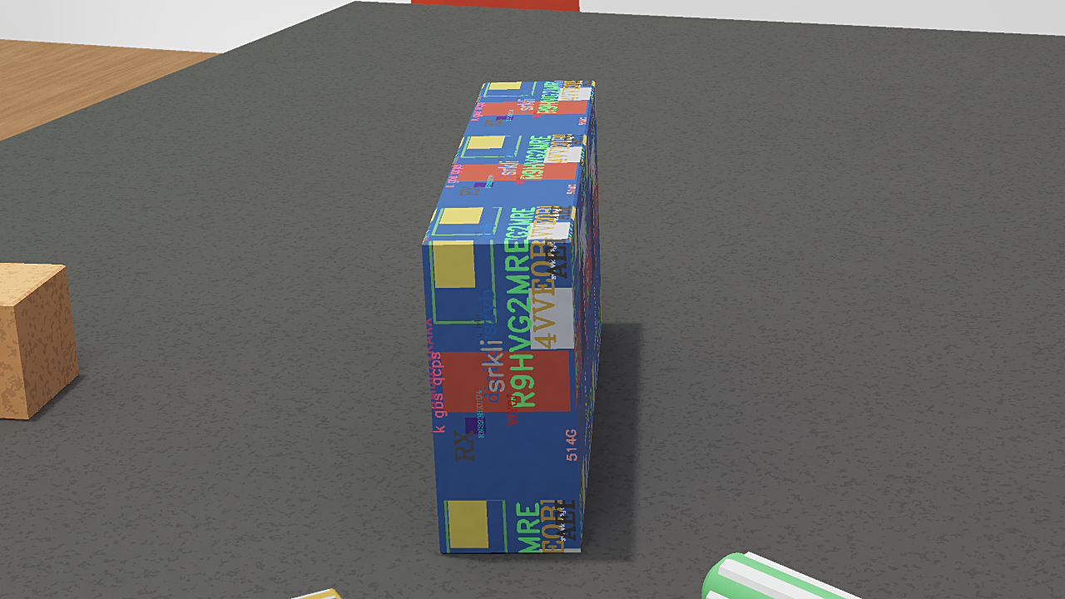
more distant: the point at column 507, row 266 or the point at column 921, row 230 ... the point at column 921, row 230
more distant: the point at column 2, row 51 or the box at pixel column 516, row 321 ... the point at column 2, row 51
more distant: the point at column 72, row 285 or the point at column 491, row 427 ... the point at column 72, row 285
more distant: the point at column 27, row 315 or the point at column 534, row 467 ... the point at column 27, row 315
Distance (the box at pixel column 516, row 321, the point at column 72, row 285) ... 30.5 cm
